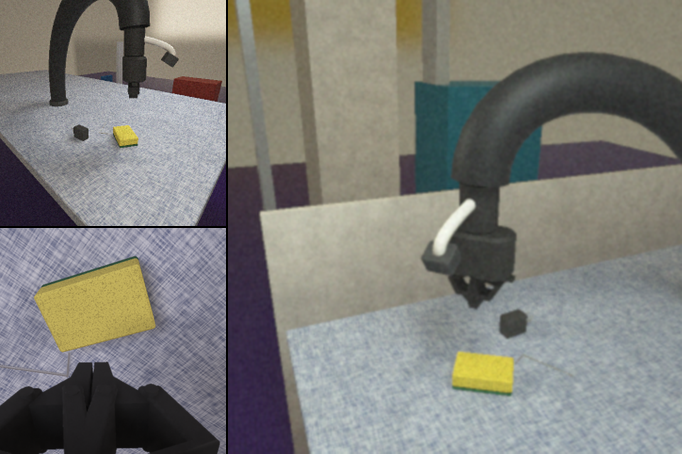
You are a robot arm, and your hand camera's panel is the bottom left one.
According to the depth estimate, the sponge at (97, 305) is 21.5 cm from the camera.
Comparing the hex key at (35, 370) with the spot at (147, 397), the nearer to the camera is the spot at (147, 397).
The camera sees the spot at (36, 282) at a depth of 23.4 cm.
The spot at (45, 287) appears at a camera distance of 22.3 cm.
